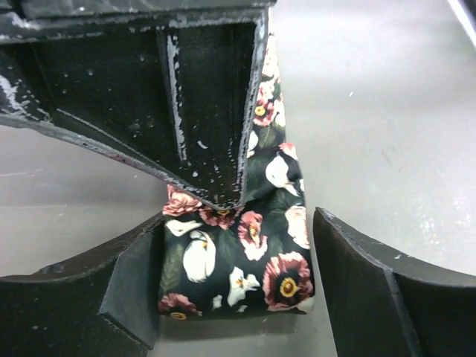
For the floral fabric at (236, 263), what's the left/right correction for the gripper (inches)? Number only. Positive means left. +0.1
